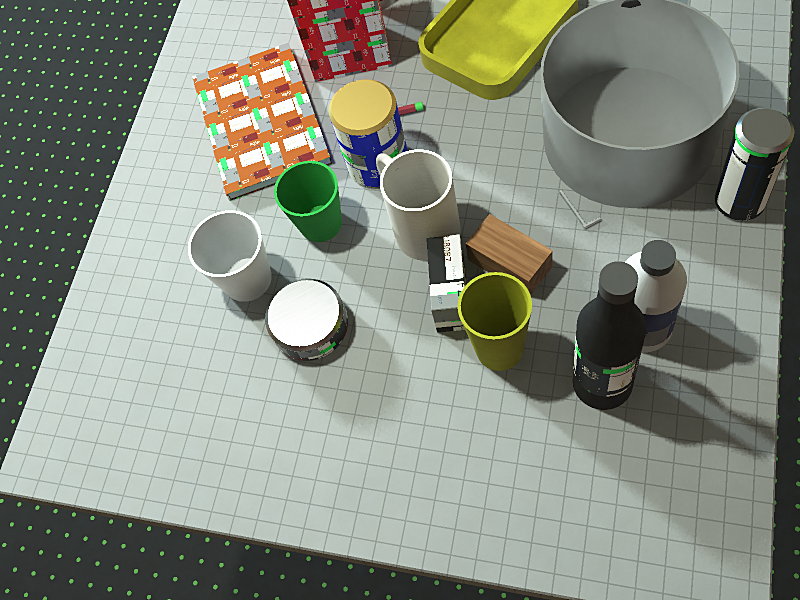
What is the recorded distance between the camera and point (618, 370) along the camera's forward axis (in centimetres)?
82.8

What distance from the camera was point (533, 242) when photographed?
974 mm

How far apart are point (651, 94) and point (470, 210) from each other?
254 mm

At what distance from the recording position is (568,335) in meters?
0.96

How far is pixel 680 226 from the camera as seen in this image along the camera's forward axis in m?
1.00

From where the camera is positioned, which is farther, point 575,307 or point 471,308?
point 575,307

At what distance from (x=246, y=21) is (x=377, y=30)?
222 mm

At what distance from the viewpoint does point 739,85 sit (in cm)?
106.7

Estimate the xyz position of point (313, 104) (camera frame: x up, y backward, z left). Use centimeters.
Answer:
(24.1, -114.2, 10.7)

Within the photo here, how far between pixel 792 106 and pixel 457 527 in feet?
4.97

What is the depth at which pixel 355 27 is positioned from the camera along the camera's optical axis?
108.2 cm

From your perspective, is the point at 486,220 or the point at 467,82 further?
the point at 467,82

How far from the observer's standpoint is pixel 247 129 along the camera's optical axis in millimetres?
1121

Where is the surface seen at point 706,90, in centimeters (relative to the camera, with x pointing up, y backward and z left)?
(23.6, -104.2, -34.5)

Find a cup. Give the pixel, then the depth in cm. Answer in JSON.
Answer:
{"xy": [229, 253], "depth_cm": 103.9}

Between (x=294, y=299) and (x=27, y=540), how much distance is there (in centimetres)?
114.7

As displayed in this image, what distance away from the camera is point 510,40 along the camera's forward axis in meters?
1.14

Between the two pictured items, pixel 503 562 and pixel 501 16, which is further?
pixel 501 16

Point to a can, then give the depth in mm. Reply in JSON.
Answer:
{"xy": [306, 319], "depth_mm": 974}
